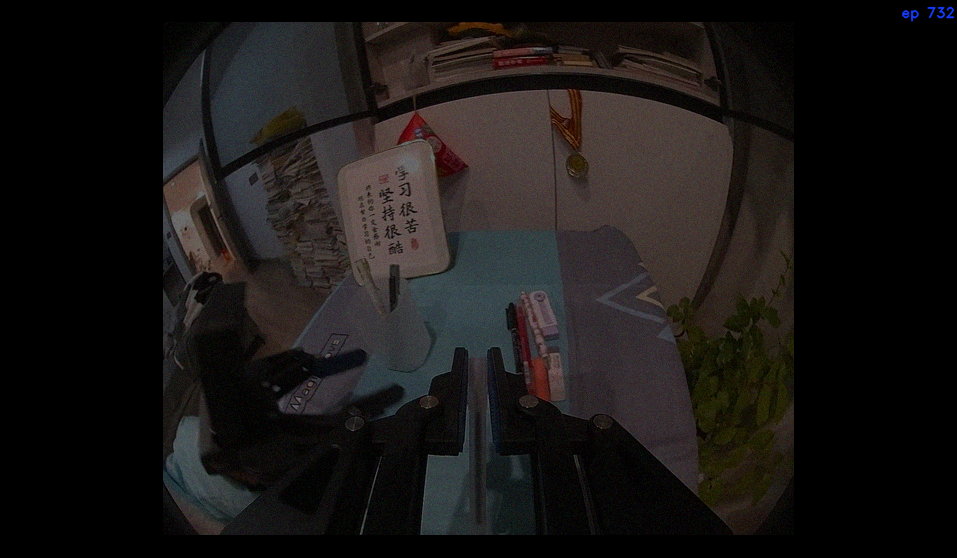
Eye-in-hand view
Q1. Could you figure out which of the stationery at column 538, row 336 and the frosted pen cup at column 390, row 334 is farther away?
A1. the stationery

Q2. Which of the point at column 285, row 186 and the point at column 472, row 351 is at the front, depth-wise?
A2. the point at column 472, row 351

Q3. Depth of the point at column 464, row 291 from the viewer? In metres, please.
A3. around 0.371 m

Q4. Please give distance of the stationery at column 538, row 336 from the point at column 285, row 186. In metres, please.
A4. around 1.378 m

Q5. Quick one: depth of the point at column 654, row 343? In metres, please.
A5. around 0.237 m

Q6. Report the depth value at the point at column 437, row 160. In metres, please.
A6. around 0.532 m

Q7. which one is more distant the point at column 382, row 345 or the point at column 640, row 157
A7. the point at column 640, row 157

